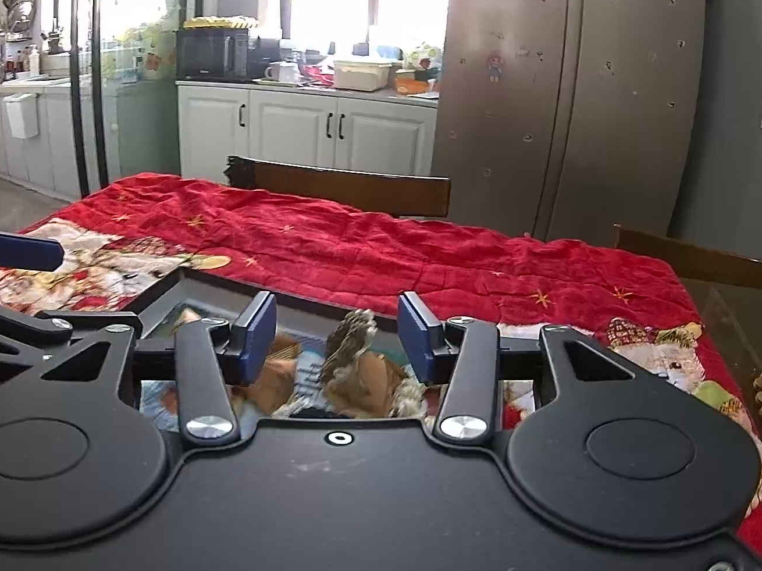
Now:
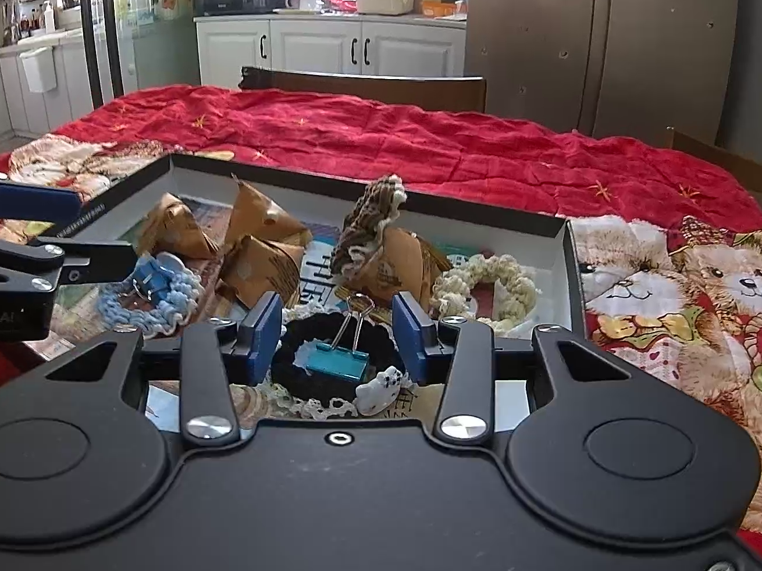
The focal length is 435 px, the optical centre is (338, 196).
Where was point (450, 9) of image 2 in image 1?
[423, 86]
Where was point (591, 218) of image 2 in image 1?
[528, 326]
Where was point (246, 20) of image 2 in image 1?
[227, 88]
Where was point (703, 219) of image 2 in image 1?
[630, 319]
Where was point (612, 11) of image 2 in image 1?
[576, 96]
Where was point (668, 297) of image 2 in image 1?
hidden
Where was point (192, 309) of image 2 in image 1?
hidden
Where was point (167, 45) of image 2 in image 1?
[149, 106]
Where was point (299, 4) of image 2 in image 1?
[278, 75]
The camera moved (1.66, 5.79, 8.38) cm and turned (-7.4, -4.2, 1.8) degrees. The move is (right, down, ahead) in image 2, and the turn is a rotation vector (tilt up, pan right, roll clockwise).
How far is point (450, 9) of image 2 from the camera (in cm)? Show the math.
In image 1: (423, 86)
Lens distortion: too large to triangulate
Estimated depth ~ 168.3 cm
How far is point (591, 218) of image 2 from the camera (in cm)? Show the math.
In image 1: (528, 326)
Lens distortion: too large to triangulate
Estimated depth ~ 32.2 cm
